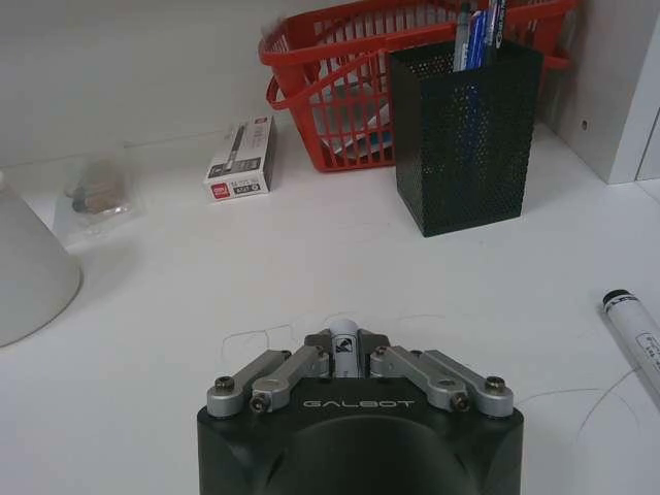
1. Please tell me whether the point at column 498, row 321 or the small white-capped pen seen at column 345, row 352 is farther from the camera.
The farther one is the point at column 498, row 321.
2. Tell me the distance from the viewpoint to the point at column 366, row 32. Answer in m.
0.442 metres, roughly.
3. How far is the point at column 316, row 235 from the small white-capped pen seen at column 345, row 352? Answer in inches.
Around 5.4 inches.
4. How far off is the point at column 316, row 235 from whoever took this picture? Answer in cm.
31.5 centimetres.
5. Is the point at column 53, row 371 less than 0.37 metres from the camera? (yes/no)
Yes.
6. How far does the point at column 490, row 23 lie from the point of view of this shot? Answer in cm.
25.4 centimetres, roughly.
